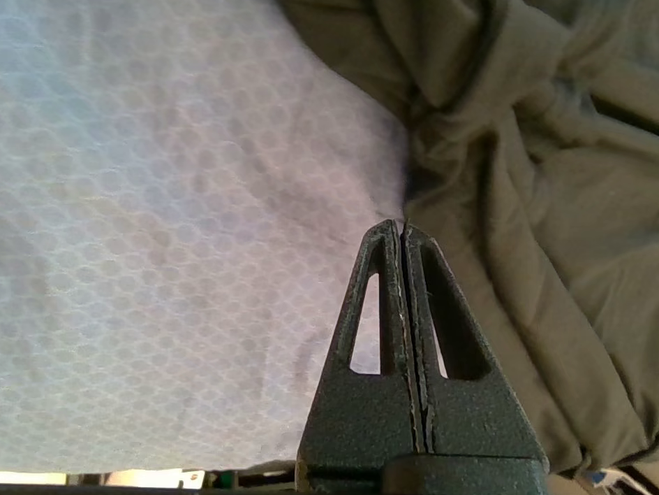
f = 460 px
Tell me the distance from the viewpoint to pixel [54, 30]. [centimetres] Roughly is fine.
13 centimetres.

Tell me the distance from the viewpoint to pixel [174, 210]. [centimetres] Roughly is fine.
16 centimetres.

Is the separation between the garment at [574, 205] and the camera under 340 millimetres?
Yes.

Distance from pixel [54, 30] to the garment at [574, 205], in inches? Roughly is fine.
9 inches.

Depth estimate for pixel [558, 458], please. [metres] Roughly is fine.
0.34 metres.

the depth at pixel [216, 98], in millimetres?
148 millimetres.

